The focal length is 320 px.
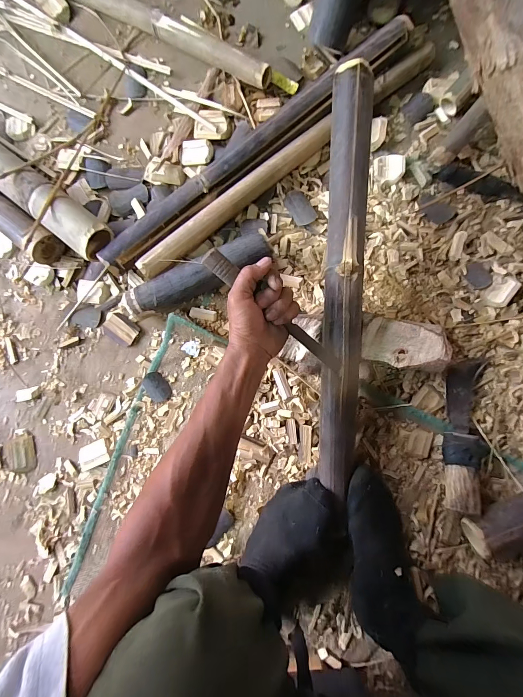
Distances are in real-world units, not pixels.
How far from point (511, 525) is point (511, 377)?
221 millimetres

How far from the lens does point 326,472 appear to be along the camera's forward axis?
471mm

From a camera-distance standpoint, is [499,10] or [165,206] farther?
[165,206]

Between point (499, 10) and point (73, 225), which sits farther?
point (73, 225)

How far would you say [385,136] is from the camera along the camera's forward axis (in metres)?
0.57

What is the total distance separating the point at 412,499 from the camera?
1.665 ft

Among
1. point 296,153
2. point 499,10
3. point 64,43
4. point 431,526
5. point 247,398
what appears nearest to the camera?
point 499,10

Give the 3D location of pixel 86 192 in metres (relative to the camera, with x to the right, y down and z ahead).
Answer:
(-0.337, -0.302, 0.611)

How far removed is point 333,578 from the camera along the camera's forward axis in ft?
1.63

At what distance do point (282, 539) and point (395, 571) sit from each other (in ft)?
0.51

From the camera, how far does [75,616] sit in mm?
199

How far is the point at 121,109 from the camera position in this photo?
0.63 metres

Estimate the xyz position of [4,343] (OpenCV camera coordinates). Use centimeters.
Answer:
(-48.4, -1.0, 59.6)

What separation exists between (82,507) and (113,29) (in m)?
0.93

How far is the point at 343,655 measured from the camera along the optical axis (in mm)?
480

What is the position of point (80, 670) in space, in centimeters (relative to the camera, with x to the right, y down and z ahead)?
(-9.4, 16.7, 16.4)

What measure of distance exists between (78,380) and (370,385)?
521 millimetres

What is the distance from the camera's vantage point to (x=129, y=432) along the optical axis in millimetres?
555

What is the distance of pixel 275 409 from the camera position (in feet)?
1.76

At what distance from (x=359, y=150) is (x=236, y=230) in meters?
0.24

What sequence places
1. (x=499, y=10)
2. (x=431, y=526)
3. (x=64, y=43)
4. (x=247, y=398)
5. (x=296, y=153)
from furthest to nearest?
(x=64, y=43) → (x=296, y=153) → (x=431, y=526) → (x=247, y=398) → (x=499, y=10)

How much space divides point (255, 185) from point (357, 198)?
199 mm
